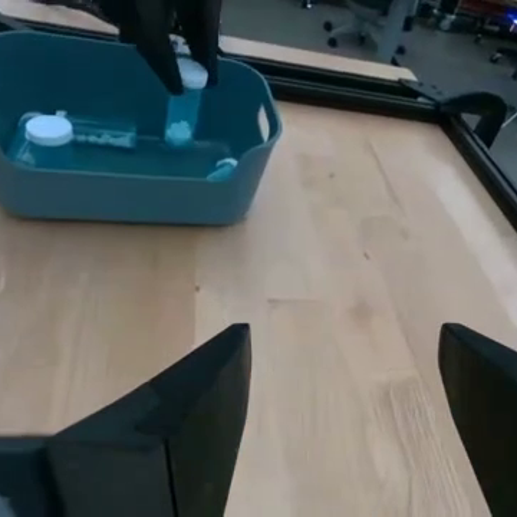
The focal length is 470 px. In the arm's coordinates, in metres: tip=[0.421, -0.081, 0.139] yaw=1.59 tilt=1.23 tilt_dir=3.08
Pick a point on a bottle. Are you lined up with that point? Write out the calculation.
Bottle: pixel (187, 88)
Spot straight below the gripper: below the picture
Error right in the picture ≈ -0.082 m
Error up in the picture ≈ 0.262 m
Picture right, in the arm's axes = (cos(yaw), sin(yaw)) = (cos(1.59), sin(1.59)) = (-0.019, 1.000)
Picture up, in the arm's axes = (-sin(yaw), cos(yaw)) = (-1.000, -0.019)
Move = error right * picture right + error up * picture up = -0.082 * (-0.019, 1.000) + 0.262 * (-1.000, -0.019) = (-0.260, -0.087) m
Target = tip + move = (0.421, -0.081) + (-0.260, -0.087) = (0.161, -0.168) m
Distance to move = sqrt((-0.260)^2 + (-0.087)^2) = 0.274 m
Lined up (within 0.02 m)? 0.274 >= 0.02, so no
